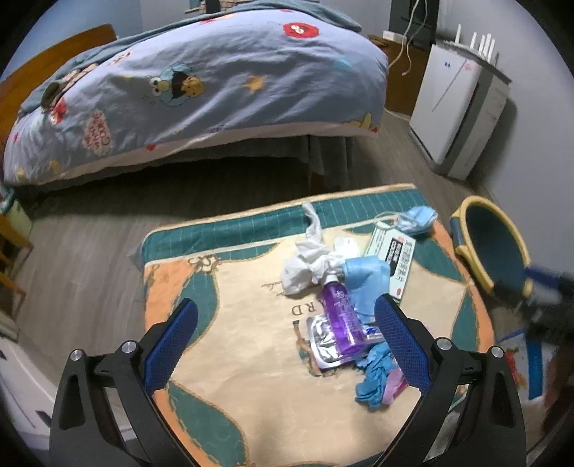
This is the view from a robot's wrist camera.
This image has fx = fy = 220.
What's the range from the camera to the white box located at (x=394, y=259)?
roughly 28.4 cm

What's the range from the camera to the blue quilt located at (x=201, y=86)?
roughly 38.5 cm

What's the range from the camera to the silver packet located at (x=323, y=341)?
roughly 24.0 cm

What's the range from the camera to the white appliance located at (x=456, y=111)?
roughly 57.0 cm

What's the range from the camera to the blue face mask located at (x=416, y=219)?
roughly 31.2 cm

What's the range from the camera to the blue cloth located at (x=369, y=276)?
roughly 23.9 cm

